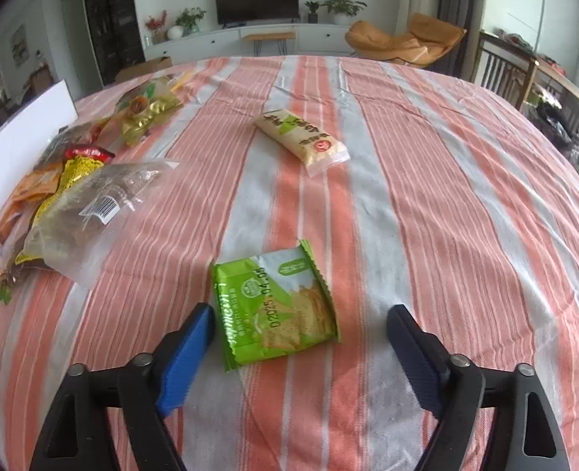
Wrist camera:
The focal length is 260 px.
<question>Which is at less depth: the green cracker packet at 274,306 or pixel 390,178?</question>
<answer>green cracker packet at 274,306</answer>
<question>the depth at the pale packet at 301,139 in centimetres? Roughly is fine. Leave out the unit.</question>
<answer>18</answer>
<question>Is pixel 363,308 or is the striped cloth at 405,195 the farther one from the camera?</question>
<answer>striped cloth at 405,195</answer>
